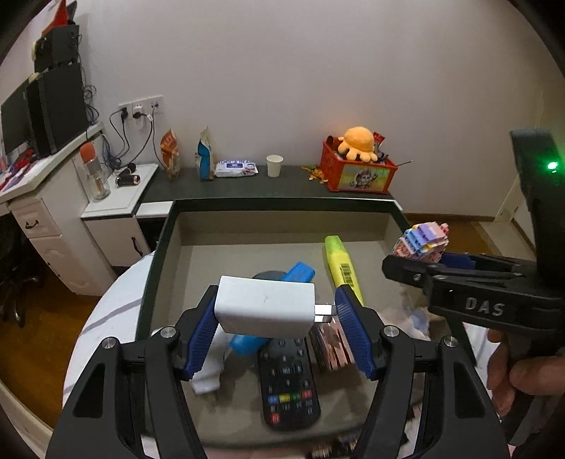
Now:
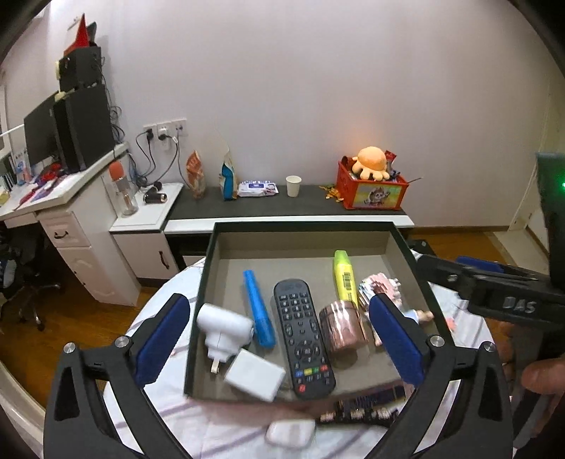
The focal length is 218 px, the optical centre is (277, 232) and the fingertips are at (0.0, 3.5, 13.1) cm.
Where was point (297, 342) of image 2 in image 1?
[274, 357]
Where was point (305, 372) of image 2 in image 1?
[281, 398]
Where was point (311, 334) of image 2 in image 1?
[293, 348]
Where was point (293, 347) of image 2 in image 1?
[267, 364]
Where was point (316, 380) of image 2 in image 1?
[294, 409]
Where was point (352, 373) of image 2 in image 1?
[344, 397]
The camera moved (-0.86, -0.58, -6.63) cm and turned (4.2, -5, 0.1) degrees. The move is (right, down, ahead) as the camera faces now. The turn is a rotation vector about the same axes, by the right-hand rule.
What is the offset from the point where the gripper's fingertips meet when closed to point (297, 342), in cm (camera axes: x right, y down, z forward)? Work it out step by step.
Same point in image 1: (274, 357)
Lens distortion: large, but it mostly cancels out here
With the camera's turn undone = (274, 357) rotated by (-4.2, 5, -0.1) degrees = (294, 380)
Shift in y = 380 - 342 = 38 px
Pixels from centre = 380 - 232 = 148 px
Depth = (focal length · move down - pixels from centre · move ahead) / shift = (218 · (-0.58) - 148 · (-6.63)) / 38 = (-126.44 - (-981.24)) / 38 = 854.8 / 38 = 22.5 cm
Right of the camera ≈ 2.3 cm
Down from the camera ≈ 12.5 cm
Offset = (right, down, depth) - fingertips = (2.3, 12.5, 22.5) - (0.0, 3.5, 13.1) = (2.3, 9.0, 9.4) cm
Would closing now pinch that exact spot? no
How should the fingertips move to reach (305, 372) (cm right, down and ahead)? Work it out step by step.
Same point in image 1: (281, 398)
Lens distortion: too large to triangulate
Depth by eye ≈ 19.1 cm
Right of the camera ≈ 3.0 cm
Down from the camera ≈ 14.5 cm
Offset = (right, down, depth) - fingertips = (3.0, 14.5, 19.1) - (0.0, 3.5, 13.1) = (3.0, 11.0, 6.0) cm
Would closing now pinch that exact spot? no
